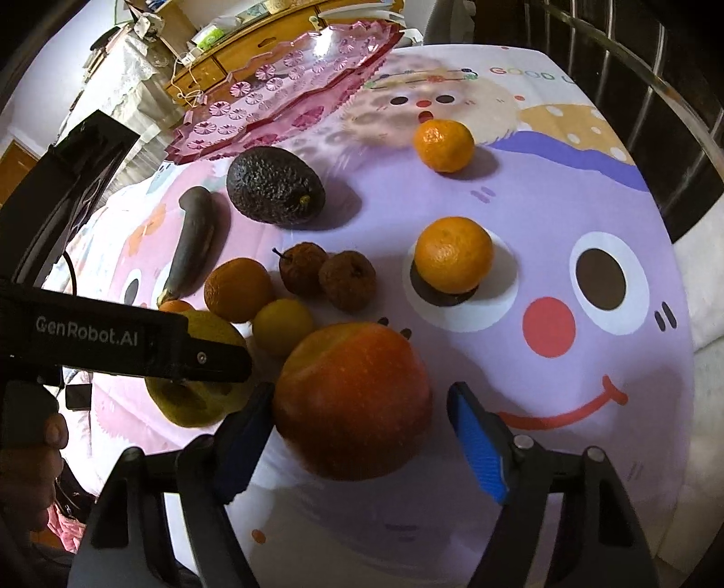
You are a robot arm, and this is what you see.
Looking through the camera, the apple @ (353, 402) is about 3 inches away.
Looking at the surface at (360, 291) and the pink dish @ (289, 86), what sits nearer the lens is the surface at (360, 291).
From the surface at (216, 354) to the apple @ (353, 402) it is 3 inches.
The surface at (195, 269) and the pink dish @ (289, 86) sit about 11 inches from each other.
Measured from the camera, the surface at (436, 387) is 5 inches away.
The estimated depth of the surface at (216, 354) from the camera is 4 inches.
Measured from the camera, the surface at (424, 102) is 8 inches away.
